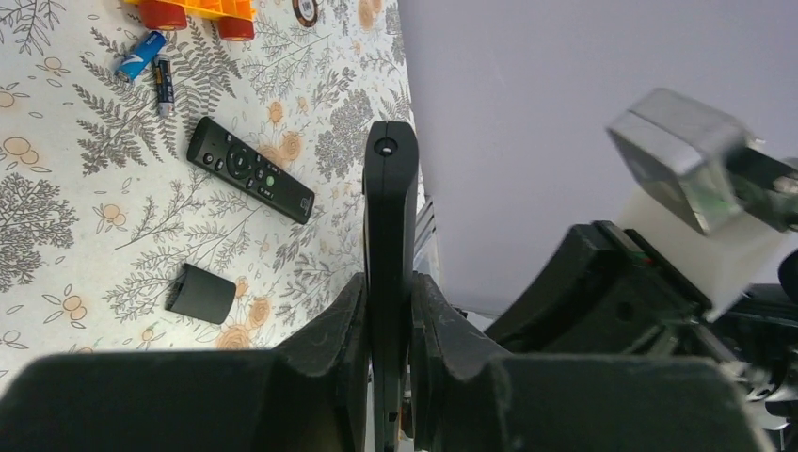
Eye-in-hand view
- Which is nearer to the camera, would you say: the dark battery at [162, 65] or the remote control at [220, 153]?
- The dark battery
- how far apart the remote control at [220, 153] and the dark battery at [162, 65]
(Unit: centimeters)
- ~7.3cm
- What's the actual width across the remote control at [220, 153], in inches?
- ~1.4in
